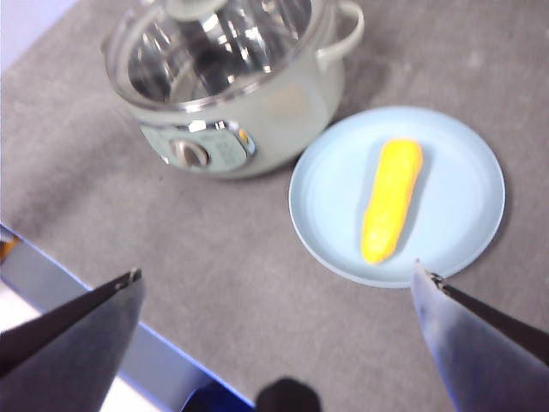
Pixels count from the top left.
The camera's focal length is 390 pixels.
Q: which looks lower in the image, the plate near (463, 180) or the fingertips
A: In the image, the fingertips appear lower than the plate near (463, 180).
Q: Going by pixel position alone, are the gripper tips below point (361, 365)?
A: No.
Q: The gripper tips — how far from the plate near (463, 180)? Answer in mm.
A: approx 305 mm
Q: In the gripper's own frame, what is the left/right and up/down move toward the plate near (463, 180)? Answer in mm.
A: To center the plate near (463, 180) on the tool axis, the gripper moves 177 mm to the right and 42 mm down.
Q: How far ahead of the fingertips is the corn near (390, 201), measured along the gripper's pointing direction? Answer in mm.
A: Looks like 216 mm.
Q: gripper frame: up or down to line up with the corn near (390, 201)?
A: In the tool frame, pointing straight at the corn near (390, 201) requires the gripper to move down.
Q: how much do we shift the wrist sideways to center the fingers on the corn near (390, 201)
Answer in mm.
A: Roughly 101 mm to the right for the corn near (390, 201).
